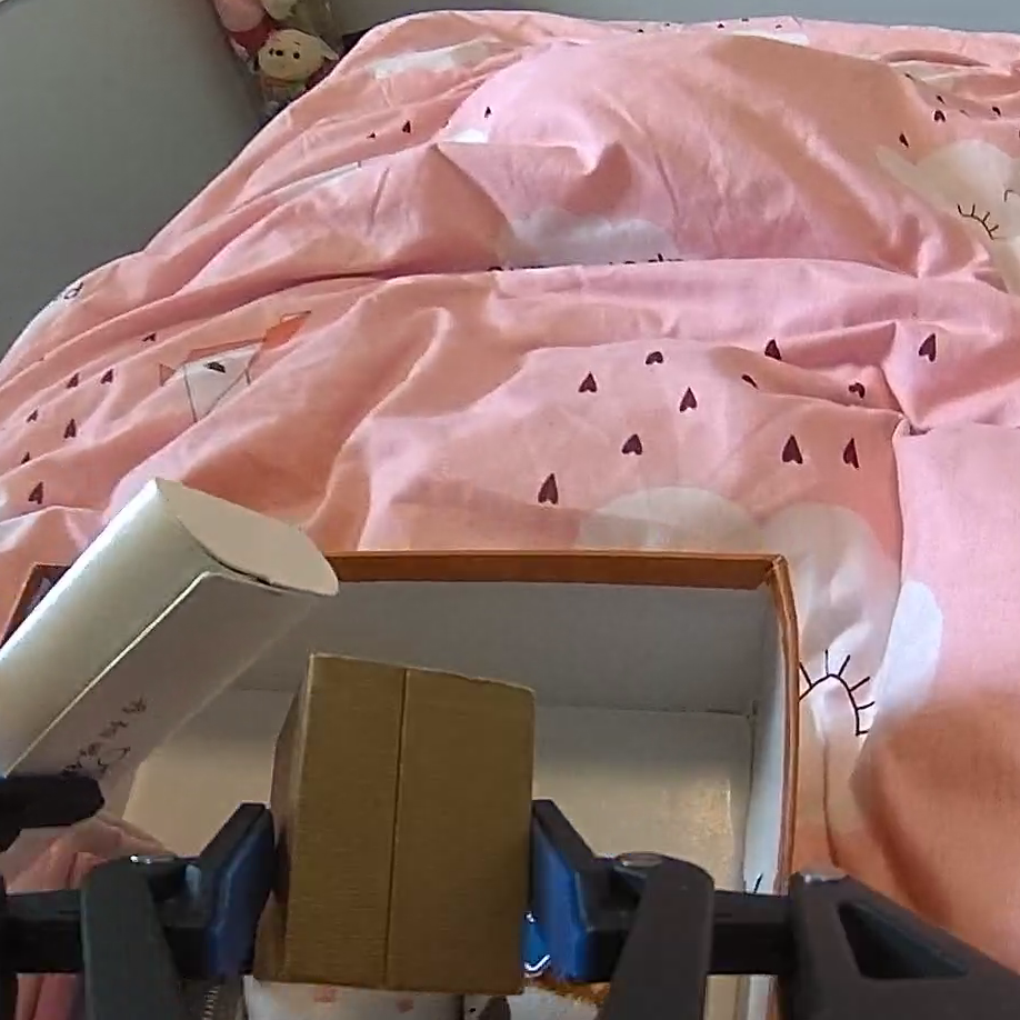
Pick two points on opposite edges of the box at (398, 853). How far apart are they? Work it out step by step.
Physical size ≈ 5.4 cm
Edge pixels: (387, 988), (414, 669)
Size in pixels = √((414 − 387)² + (988 − 669)²) = 320 px
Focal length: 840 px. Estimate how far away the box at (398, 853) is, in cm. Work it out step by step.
Depth = focal length × physical size ÷ size in pixels = 840 × 5.4 ÷ 320 = 14.2 cm
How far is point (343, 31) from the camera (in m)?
1.718
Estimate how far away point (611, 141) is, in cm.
48.6
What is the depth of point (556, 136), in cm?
52.1
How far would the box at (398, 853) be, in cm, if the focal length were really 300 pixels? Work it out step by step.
Depth = focal length × physical size ÷ size in pixels = 300 × 5.4 ÷ 320 = 5.1 cm
